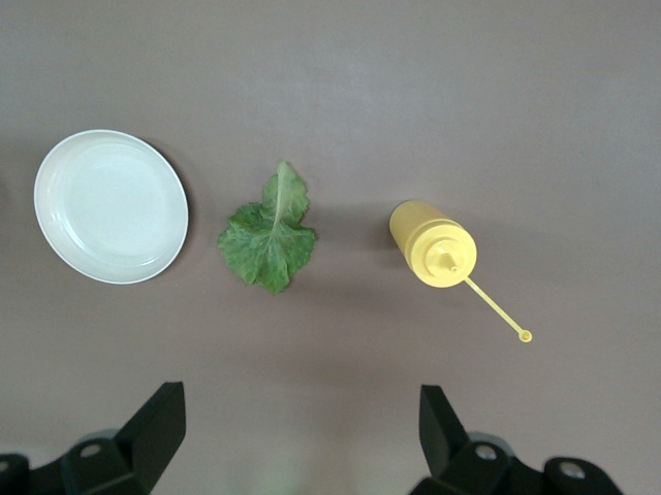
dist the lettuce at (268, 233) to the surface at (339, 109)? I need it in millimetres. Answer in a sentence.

From the lettuce at (268, 233) to the surface at (339, 109) it is 179 millimetres.

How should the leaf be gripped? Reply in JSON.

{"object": "leaf", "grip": "pinch gently near the thick stem", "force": "low", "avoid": "tearing the thin edges"}

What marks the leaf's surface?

A pale central rib with lighter veins branching out from it.

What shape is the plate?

Round

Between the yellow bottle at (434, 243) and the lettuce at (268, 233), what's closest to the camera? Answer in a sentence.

In this photo, of the yellow bottle at (434, 243) and the lettuce at (268, 233), the one closer to the camera is the yellow bottle.

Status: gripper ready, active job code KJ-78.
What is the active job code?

The active job code is KJ-78.

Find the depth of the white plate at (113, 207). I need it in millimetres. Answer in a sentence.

The camera sees the white plate at (113, 207) at a depth of 524 millimetres.

